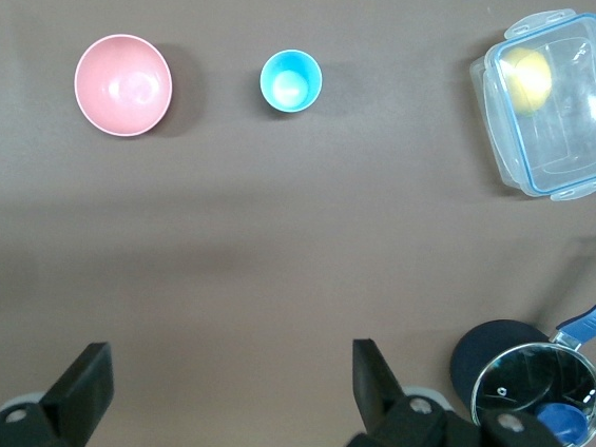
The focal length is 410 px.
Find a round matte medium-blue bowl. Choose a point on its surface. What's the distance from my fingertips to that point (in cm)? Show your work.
Where the fingertips would meet: at (234, 345), depth ≈ 16.4 cm
Round matte medium-blue bowl: at (292, 74), depth ≈ 57.4 cm
Forward = object depth - fingertip depth = 57.4 - 16.4 = 41.0 cm
Right of the fingertips ≈ 5.5 cm
Down from the fingertips ≈ -23.2 cm
Straight-line distance = √(forward² + right² + down²) = √(41.0² + 5.5² + (-23.2)²) = 47.4 cm
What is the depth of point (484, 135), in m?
0.577
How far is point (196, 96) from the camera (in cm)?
59.5
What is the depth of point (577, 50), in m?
0.500
